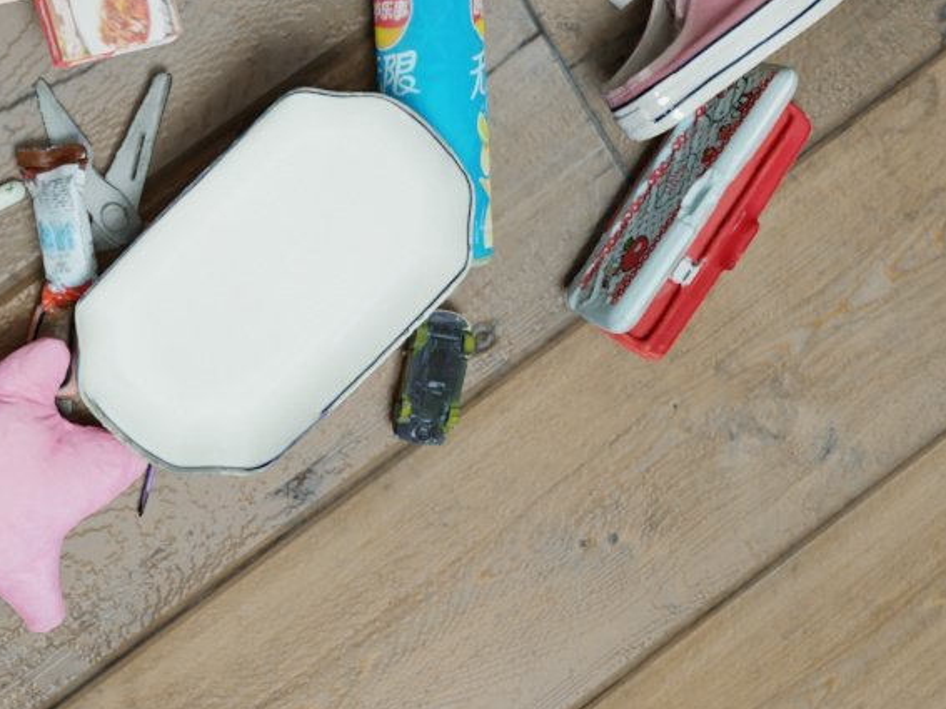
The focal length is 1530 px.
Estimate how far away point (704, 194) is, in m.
0.957
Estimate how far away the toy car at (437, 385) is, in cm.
101.3
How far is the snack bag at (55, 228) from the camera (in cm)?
92.9
